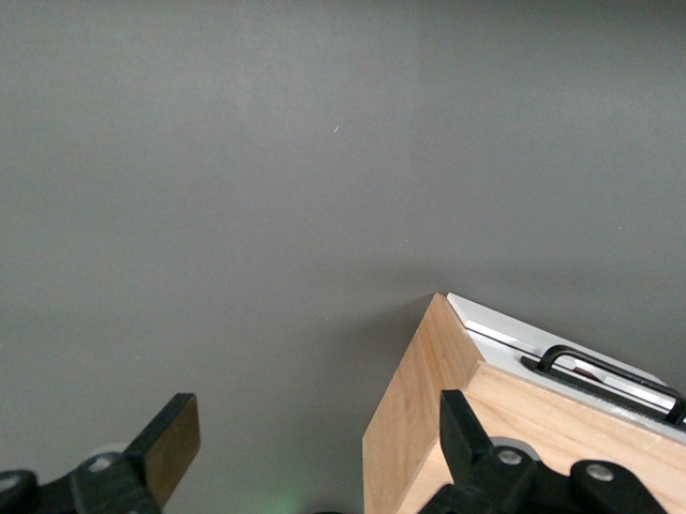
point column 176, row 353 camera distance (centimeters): 60
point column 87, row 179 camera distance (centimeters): 55
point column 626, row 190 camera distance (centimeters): 54
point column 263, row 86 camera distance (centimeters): 51
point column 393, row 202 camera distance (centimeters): 55
